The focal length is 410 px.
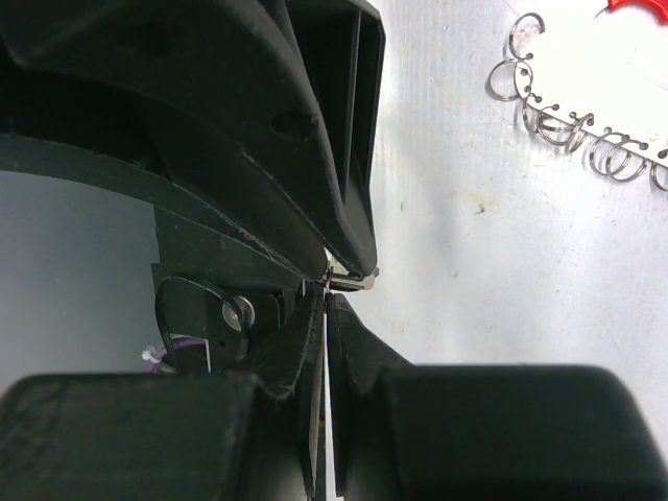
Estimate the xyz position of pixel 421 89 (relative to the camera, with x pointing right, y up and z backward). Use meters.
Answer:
(0.055, 0.099, -0.254)

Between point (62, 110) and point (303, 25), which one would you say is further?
point (303, 25)

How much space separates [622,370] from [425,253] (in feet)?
0.46

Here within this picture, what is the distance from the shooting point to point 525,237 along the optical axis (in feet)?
0.83

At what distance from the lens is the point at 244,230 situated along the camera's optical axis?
11.2 cm

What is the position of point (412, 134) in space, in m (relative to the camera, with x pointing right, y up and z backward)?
(0.052, 0.073, -0.262)

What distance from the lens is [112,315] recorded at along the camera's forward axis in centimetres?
39.4

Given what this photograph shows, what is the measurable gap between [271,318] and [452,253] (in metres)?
0.14

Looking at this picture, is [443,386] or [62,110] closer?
[443,386]

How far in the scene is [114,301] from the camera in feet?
1.27

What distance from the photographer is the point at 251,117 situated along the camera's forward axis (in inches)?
2.80

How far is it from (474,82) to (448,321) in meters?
0.15

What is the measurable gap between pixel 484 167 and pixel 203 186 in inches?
8.00

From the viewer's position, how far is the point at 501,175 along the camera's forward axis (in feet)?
0.82

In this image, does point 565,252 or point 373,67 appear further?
point 565,252

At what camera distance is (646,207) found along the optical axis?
22.7cm

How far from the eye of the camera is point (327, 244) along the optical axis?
0.401ft

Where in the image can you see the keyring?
(569, 130)
